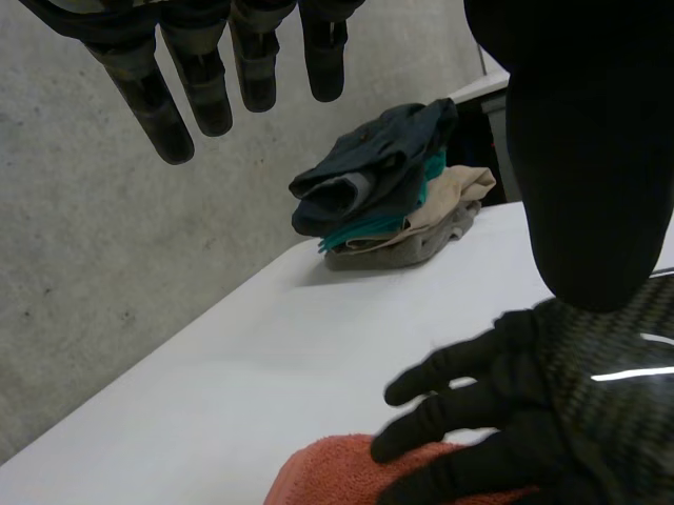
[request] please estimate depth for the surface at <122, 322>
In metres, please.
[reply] 0.658 m from the camera.
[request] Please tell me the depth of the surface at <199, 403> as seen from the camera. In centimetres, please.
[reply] 47.6 cm, roughly.
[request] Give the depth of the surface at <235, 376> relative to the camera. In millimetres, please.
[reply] Approximately 502 mm.
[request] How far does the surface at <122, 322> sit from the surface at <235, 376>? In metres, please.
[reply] Best guess: 0.272 m.
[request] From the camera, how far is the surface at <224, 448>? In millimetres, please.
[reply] That's 384 mm.
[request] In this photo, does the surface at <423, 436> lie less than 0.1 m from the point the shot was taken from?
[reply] no
